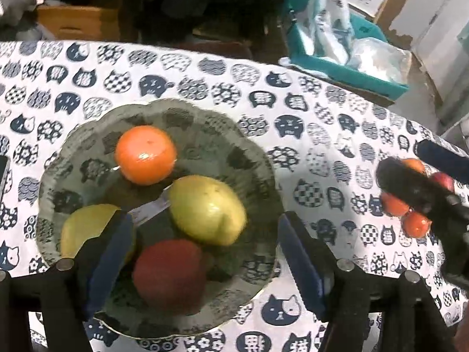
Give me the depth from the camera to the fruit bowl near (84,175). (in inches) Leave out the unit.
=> 11
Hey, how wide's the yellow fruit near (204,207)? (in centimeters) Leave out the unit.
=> 8
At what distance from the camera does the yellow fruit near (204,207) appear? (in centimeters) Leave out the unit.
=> 21
